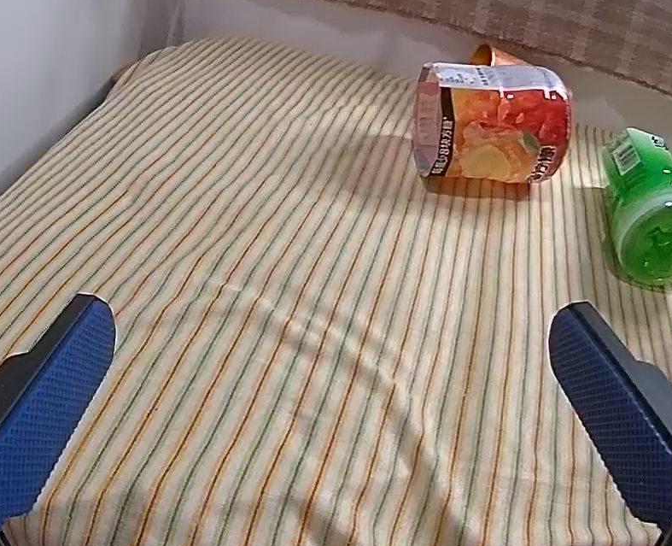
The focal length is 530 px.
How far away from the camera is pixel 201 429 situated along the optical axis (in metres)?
0.204

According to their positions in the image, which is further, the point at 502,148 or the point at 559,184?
the point at 559,184

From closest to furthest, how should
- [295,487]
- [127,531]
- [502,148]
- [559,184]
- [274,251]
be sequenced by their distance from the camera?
1. [127,531]
2. [295,487]
3. [274,251]
4. [502,148]
5. [559,184]

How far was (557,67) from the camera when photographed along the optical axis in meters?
0.428

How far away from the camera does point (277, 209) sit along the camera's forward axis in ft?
1.012

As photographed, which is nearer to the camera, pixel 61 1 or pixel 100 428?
pixel 100 428

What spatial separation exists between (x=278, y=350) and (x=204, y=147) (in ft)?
0.565

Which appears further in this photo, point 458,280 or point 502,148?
point 502,148

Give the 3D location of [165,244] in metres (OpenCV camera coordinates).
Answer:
(-0.092, -0.013, 0.276)

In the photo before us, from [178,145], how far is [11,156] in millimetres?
148

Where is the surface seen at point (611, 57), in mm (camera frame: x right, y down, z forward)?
(257, -184, 406)

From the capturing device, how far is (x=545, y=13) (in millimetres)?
396

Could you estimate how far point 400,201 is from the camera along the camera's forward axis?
1.100 ft

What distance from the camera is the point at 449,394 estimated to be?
0.771 feet

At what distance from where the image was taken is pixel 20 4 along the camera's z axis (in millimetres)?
294

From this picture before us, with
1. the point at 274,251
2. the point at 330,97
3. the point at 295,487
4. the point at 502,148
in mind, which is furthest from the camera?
the point at 330,97

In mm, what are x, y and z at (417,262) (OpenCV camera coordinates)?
(45, -5, 294)

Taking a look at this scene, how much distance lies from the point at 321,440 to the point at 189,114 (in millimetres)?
267

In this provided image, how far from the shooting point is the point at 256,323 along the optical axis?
24.9cm

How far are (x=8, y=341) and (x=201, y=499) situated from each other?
11.9 centimetres

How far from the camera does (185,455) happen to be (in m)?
0.194

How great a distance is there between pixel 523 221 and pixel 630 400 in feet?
0.905

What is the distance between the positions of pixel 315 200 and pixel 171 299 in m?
0.116
